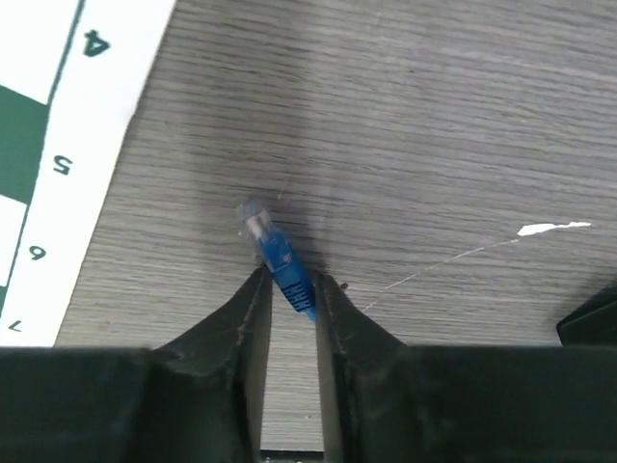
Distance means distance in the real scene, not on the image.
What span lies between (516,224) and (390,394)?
124 millimetres

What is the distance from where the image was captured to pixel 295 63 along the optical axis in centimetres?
11.2

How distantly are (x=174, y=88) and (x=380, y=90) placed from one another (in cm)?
5.7

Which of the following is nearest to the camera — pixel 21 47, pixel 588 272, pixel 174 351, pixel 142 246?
pixel 174 351

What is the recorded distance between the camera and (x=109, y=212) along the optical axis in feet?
0.434

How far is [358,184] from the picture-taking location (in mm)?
134

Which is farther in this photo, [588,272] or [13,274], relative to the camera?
[588,272]

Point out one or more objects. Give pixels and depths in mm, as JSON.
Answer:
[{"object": "blue plug", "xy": [281, 265], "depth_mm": 138}]

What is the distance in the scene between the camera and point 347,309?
104mm

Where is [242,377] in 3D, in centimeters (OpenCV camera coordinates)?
(-1.1, 2.5, 7.1)

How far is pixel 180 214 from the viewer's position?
0.135 meters

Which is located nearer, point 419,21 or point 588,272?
point 419,21

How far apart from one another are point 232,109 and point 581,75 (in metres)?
0.101

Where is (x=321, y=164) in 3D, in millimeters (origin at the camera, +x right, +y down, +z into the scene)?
(4, -21, 129)

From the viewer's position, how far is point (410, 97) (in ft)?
0.393

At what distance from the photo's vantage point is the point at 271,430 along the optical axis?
0.206m

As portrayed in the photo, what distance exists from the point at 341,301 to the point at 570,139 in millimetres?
90

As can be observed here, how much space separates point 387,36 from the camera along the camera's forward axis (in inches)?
4.34
